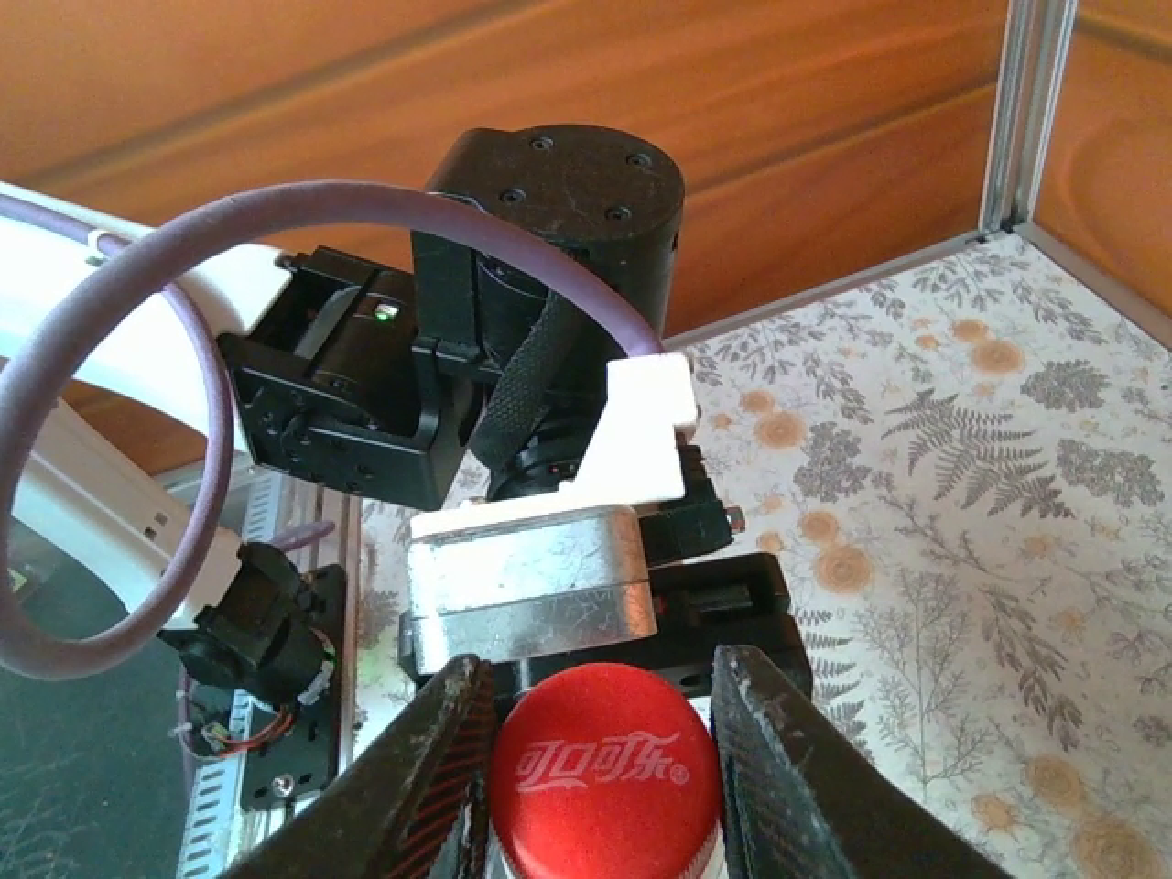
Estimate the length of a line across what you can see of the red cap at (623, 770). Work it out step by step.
Real span ≈ 2.7 cm
Endpoints: (489, 770), (718, 770)
Span in pixels = 718 − 489 = 229 px
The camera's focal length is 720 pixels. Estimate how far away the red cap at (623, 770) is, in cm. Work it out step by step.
Depth = focal length × real span / span in pixels = 720 × 2.7 / 229 = 8.5 cm
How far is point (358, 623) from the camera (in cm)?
60.7
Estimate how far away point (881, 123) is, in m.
0.683
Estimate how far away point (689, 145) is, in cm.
65.9
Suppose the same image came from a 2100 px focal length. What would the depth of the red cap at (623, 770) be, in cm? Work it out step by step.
Depth = focal length × real span / span in pixels = 2100 × 2.7 / 229 = 24.8 cm
